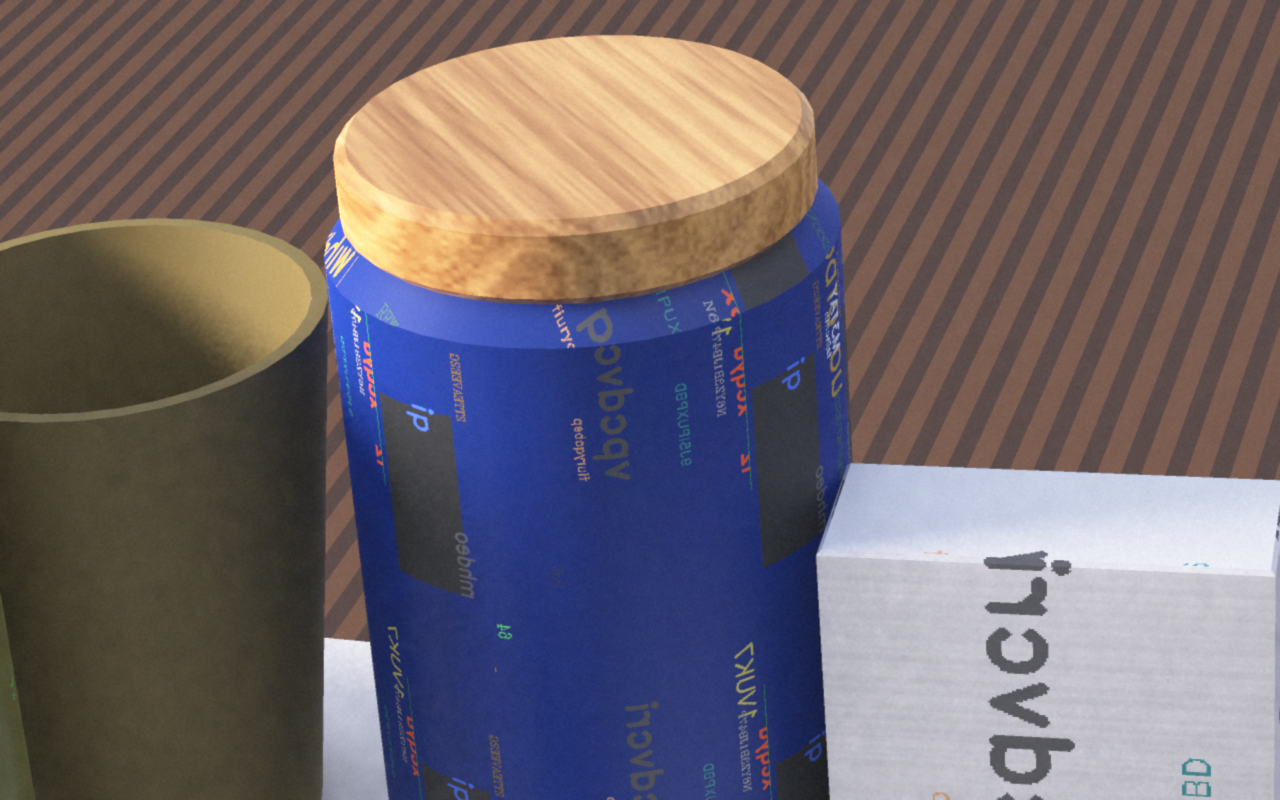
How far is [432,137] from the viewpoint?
639 millimetres

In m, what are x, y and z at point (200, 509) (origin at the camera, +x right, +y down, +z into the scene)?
(-0.077, 0.019, 0.672)

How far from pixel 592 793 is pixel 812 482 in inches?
2.54

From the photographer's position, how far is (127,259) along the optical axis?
727 millimetres

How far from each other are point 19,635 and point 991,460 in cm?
151.1

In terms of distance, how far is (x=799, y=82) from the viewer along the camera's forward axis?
2.667m

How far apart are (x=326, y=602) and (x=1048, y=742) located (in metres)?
1.458

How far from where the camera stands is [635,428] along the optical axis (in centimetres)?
61.8

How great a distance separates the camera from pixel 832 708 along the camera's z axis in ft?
2.115

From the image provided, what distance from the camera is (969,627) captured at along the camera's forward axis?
63.2 centimetres

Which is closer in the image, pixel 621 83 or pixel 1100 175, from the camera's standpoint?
pixel 621 83

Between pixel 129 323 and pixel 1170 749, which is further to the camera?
pixel 129 323

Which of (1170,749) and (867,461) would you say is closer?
(1170,749)

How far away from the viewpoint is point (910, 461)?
2171 mm

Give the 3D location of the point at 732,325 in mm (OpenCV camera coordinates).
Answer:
(15, -12, 617)

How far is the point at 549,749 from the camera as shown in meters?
0.647

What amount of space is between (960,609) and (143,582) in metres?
0.146
